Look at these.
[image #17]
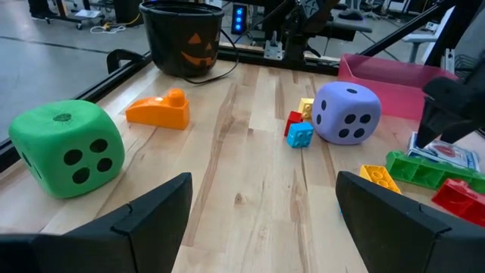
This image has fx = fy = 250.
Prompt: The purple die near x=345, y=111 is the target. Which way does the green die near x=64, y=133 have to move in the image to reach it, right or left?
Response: right

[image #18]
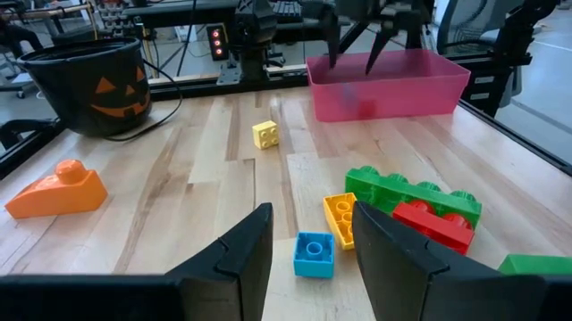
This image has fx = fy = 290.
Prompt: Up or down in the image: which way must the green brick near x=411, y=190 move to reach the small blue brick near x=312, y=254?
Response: down

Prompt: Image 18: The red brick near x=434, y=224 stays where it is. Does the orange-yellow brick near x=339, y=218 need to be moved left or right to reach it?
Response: right

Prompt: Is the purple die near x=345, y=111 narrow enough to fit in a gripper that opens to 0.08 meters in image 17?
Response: No

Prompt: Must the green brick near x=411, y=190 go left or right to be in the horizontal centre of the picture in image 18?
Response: left

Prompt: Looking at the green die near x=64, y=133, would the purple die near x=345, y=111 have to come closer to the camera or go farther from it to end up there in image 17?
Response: closer

